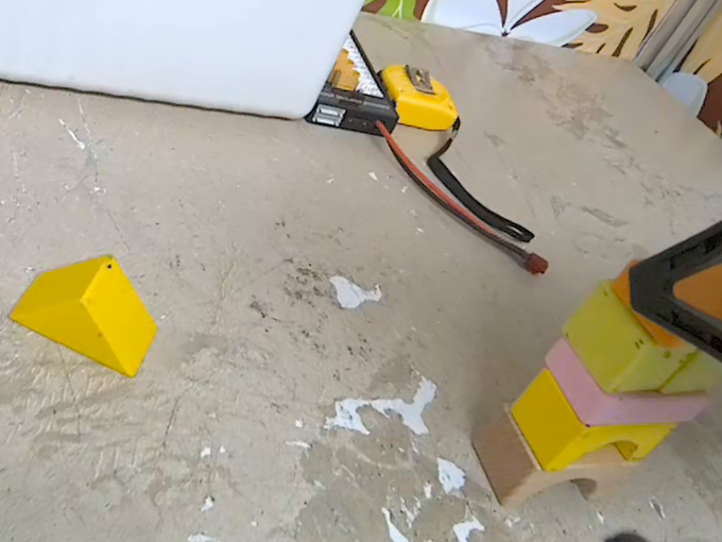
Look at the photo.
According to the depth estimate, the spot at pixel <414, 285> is 418 mm from the camera.
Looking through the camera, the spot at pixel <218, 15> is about 386 mm away.
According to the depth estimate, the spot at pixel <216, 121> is 441 mm from the camera.
